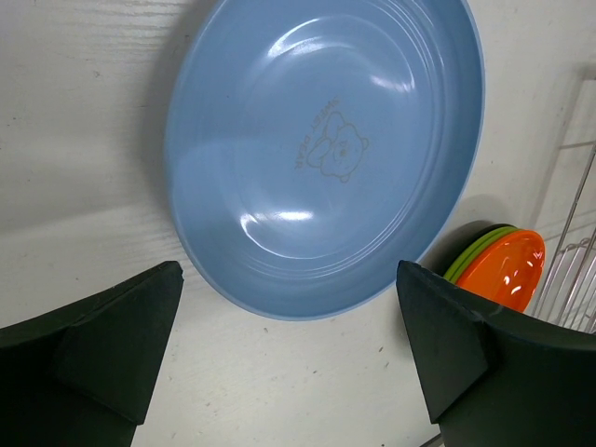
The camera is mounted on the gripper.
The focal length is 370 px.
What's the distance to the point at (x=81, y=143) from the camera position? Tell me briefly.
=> The depth is 14.9cm.
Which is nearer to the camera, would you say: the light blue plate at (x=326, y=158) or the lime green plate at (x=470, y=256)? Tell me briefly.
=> That's the light blue plate.
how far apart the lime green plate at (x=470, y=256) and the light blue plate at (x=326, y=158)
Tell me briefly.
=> Best guess: 15.3cm.
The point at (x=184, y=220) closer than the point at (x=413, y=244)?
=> yep
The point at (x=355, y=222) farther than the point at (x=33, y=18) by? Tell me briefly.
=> Just about 11.9cm.
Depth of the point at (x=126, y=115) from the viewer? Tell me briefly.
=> The camera is 15.3cm from the point at (x=126, y=115).
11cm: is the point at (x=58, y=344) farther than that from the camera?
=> nope
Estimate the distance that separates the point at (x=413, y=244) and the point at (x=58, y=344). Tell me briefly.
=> Around 21.9cm, point to point.
